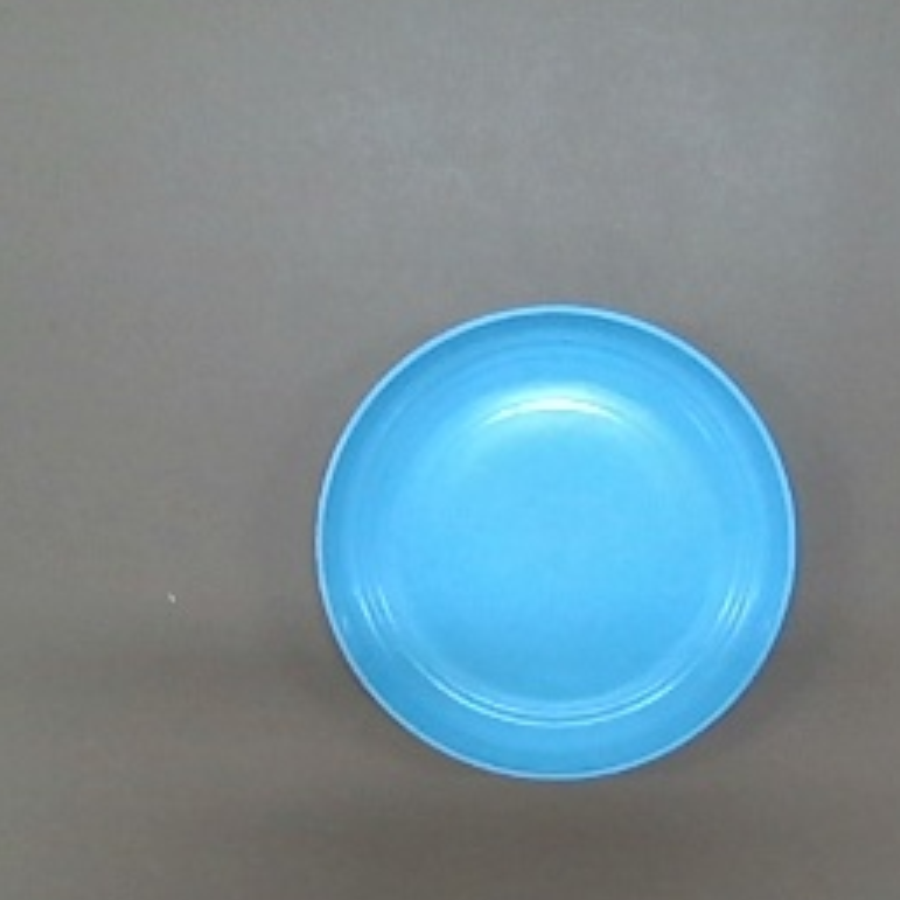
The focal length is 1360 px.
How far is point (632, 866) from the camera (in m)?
0.605
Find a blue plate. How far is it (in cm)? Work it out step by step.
Location: (558, 520)
Opposite edges: (316, 542), (793, 542)
Size in the image = 793 - 316 = 477 px
True size ≈ 19.6 cm
Distance from the camera = focal length * true size / size in the image = 1360 * 19.6 / 477 = 55.9 cm
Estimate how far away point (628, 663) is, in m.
0.582
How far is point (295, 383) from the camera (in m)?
0.572
